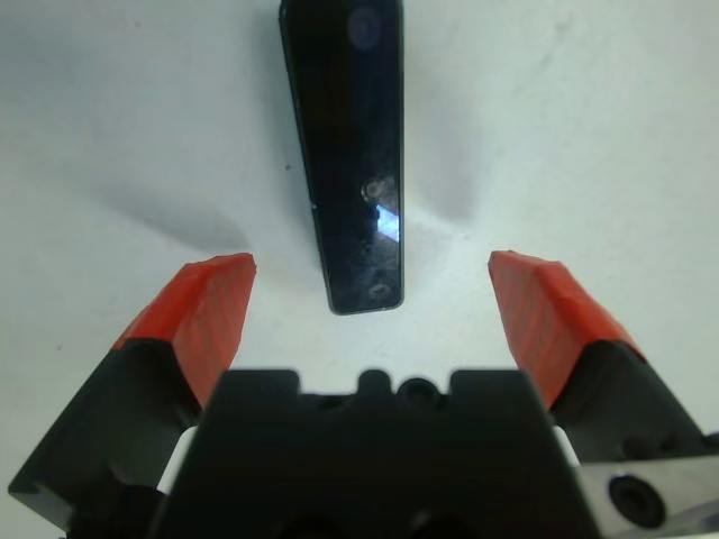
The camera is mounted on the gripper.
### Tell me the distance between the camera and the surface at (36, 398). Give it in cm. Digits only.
14.7

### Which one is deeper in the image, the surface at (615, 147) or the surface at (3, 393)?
surface at (3, 393)

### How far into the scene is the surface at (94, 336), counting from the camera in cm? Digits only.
13.1

